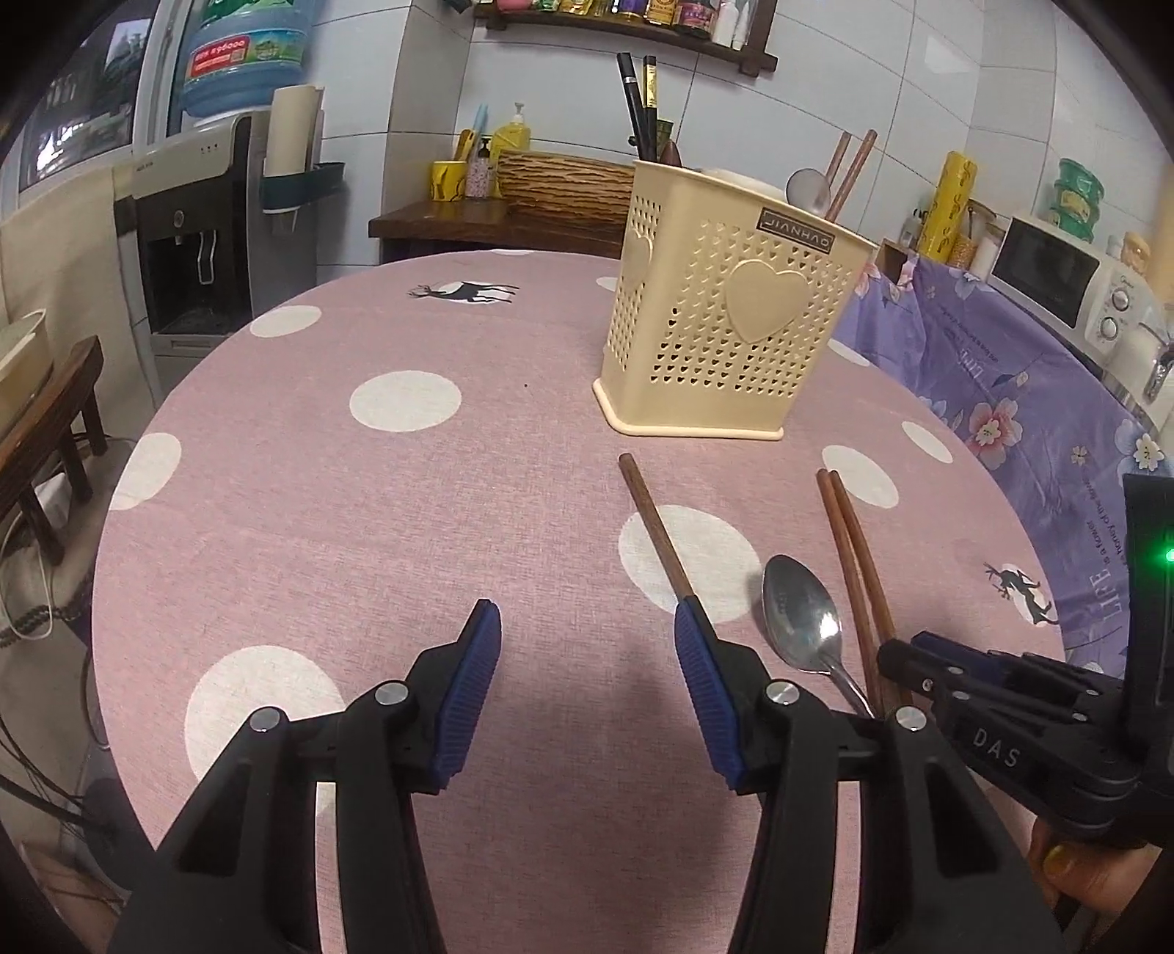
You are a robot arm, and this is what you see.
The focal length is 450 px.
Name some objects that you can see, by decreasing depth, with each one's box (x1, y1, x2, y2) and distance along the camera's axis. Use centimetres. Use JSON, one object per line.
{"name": "yellow pump bottle", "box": [489, 102, 531, 198], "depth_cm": 84.9}
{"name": "yellow cup", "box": [430, 161, 467, 202], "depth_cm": 83.5}
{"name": "brown wicker basket", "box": [497, 150, 634, 225], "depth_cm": 67.3}
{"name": "brown wooden chopstick", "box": [619, 453, 694, 600], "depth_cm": 22.3}
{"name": "metal spoon", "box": [786, 168, 831, 217], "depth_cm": 22.1}
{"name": "cream plastic utensil basket", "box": [593, 162, 875, 440], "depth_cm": 21.0}
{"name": "brown wooden chopstick", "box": [816, 469, 883, 713], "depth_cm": 17.6}
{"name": "metal spoon", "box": [762, 556, 875, 718], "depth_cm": 16.5}

